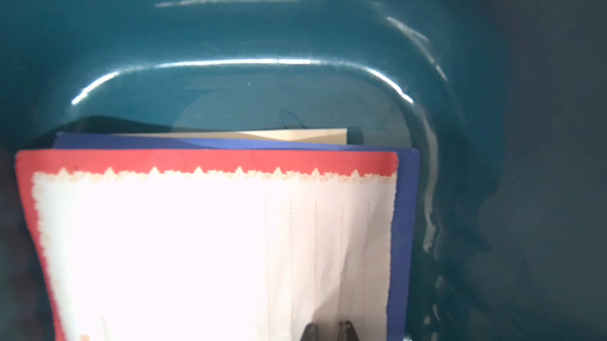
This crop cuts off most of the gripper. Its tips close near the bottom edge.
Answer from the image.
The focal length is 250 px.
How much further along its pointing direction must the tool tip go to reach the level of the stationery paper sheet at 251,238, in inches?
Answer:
approx. 0.4 in
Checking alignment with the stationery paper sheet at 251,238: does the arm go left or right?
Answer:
left
